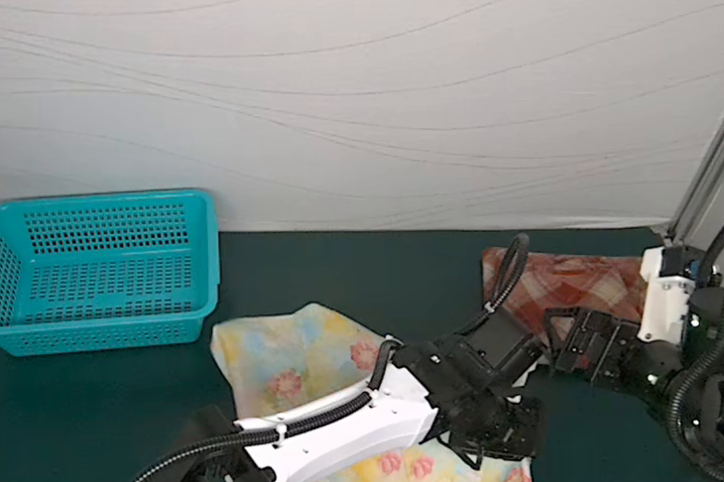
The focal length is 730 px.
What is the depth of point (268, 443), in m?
0.534
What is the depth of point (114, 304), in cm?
114.0
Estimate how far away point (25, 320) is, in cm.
111.8
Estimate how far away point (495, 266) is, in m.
1.164
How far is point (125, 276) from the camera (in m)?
1.181
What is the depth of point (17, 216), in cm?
114.5
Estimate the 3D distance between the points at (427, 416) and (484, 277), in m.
0.596
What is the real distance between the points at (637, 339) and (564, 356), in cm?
6.5
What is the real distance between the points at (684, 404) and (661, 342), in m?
0.110
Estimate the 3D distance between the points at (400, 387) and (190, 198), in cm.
63.3
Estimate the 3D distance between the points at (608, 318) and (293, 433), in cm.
32.4
